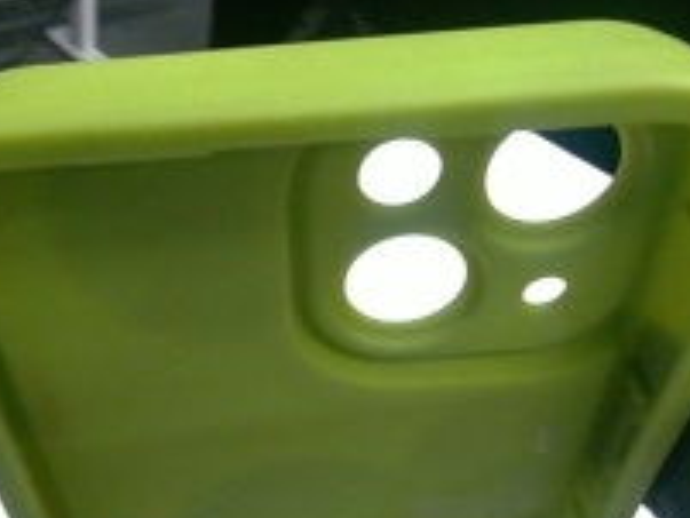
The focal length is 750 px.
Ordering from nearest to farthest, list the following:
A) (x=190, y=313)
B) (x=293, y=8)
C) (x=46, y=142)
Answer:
(x=46, y=142), (x=190, y=313), (x=293, y=8)

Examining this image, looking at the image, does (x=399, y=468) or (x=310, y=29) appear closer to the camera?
(x=399, y=468)

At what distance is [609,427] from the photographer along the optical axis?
0.087 meters

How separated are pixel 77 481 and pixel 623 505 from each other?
6.2 centimetres

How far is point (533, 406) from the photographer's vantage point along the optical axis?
8.7 cm

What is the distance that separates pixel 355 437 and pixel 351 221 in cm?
2.9

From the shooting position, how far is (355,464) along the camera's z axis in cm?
8.9

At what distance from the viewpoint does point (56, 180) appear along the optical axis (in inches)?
2.50

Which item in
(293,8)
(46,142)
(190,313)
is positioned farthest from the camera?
(293,8)

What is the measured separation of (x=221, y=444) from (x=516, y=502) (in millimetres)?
38

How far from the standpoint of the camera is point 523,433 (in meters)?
0.089

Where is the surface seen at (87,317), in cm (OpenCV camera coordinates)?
(-2.6, 0.6, 7.2)

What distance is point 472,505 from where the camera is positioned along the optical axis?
96mm

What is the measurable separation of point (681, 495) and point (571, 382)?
1.7 cm

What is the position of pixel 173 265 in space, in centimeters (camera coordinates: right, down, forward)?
(-1.7, 0.1, 7.0)

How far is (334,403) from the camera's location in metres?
0.083

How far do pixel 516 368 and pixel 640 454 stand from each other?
0.59 inches

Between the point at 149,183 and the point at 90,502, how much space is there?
45 millimetres

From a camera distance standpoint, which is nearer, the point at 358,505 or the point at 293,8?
the point at 358,505

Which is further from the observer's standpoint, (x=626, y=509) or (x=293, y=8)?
(x=293, y=8)

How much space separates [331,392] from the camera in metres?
0.083

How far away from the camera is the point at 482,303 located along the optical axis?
0.079 m

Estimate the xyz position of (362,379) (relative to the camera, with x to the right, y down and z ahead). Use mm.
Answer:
(2, 13, 82)
